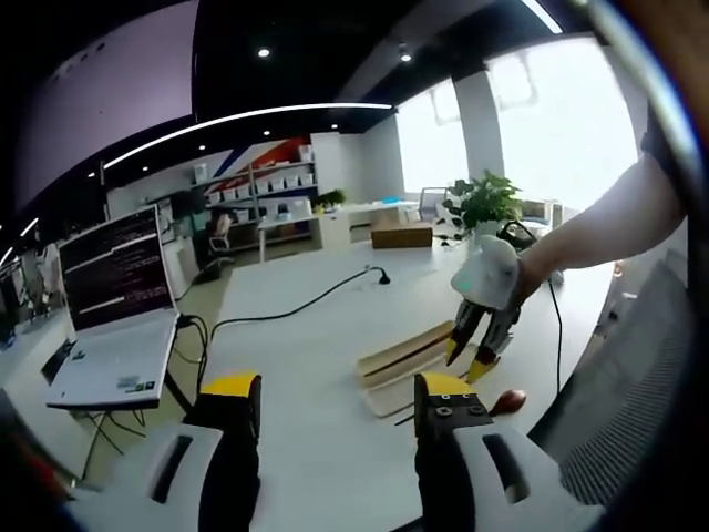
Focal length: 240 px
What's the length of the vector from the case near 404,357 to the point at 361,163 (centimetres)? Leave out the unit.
603
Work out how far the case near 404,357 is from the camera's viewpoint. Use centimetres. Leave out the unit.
40
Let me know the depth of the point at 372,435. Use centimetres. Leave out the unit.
26
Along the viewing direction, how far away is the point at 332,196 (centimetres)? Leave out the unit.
344
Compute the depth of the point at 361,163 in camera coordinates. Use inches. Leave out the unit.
223
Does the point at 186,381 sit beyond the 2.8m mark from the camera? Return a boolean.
False
